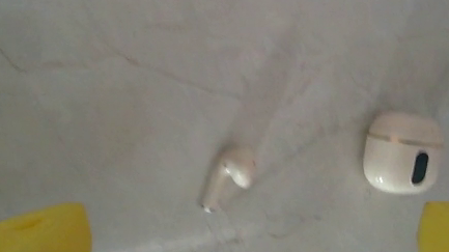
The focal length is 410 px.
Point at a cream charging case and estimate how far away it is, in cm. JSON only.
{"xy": [404, 141], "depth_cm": 21.7}
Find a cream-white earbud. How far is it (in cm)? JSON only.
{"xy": [236, 164], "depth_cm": 17.8}
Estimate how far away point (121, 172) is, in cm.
16.1
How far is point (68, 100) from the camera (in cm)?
14.9
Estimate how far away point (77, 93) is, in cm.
15.1
